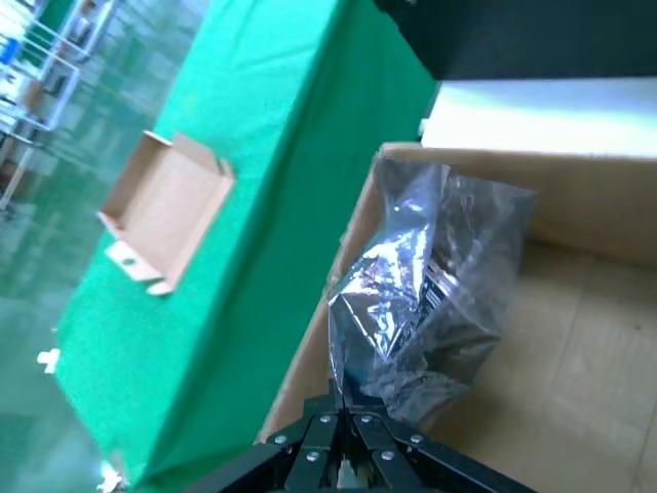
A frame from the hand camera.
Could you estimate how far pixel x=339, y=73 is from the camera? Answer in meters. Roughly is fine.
Its depth is about 0.77 meters.
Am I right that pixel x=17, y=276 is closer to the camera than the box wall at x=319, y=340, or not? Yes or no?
No.
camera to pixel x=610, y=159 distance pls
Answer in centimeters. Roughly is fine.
Close to 20 centimeters.
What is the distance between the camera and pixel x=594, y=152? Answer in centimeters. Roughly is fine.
Around 20 centimeters.
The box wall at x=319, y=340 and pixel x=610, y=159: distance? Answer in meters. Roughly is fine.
About 0.21 meters apart.
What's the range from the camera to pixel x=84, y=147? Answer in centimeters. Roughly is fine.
474 centimeters, roughly.
